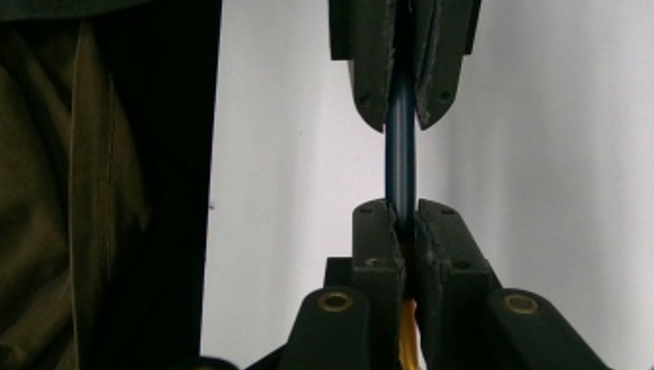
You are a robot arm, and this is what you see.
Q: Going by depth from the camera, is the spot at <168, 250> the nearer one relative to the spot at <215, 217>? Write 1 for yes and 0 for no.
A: 0
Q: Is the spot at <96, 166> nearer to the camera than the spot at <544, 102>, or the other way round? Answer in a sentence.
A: Depth-wise, of the spot at <544, 102> and the spot at <96, 166>, the nearer is the spot at <544, 102>.
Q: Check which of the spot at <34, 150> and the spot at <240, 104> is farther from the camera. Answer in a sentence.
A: Of the spot at <34, 150> and the spot at <240, 104>, the more distant from the viewpoint is the spot at <34, 150>.
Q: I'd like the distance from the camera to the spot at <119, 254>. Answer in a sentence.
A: The distance between the camera and the spot at <119, 254> comes out to 30.7 cm.
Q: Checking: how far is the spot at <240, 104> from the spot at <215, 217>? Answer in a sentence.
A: The straight-line distance between the spot at <240, 104> and the spot at <215, 217> is 6.0 cm.
